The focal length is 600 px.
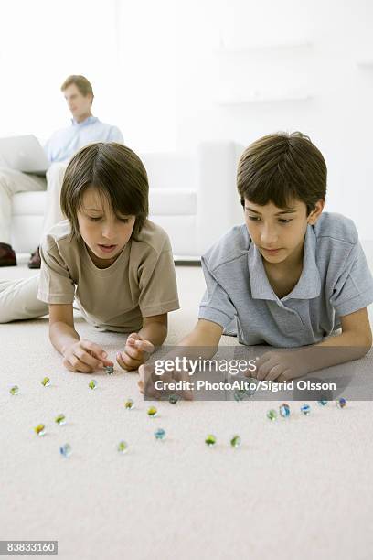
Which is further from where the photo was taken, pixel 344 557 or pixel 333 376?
pixel 333 376

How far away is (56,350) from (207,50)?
364 cm

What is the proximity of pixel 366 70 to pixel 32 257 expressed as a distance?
263 cm

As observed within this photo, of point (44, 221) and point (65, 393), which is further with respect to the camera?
point (44, 221)

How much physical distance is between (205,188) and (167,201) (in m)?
0.20

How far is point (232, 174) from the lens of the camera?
286cm

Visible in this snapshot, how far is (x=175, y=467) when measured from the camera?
0.69 meters

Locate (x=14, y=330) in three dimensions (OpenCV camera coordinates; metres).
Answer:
(-0.43, 0.13, 1.51)

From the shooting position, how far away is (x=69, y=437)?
0.78 meters

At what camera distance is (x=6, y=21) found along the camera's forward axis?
14.7 ft

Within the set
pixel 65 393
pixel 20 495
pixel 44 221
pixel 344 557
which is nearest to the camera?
pixel 344 557

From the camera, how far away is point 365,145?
4.12 m

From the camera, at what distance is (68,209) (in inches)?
46.5

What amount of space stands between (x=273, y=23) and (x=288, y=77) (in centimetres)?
38

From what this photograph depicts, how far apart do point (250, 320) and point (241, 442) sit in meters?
0.47

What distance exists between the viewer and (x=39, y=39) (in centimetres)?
451

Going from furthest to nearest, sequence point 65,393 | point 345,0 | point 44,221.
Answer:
1. point 345,0
2. point 44,221
3. point 65,393

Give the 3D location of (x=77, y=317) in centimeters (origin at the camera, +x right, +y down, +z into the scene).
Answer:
(-31, 11, 169)

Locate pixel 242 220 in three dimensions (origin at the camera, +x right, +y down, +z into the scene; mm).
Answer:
(285, -299, 3033)

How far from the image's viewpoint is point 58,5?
4.52 metres

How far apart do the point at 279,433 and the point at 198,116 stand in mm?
3984

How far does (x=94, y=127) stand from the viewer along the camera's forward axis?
310 cm

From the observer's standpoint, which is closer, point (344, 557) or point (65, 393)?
point (344, 557)
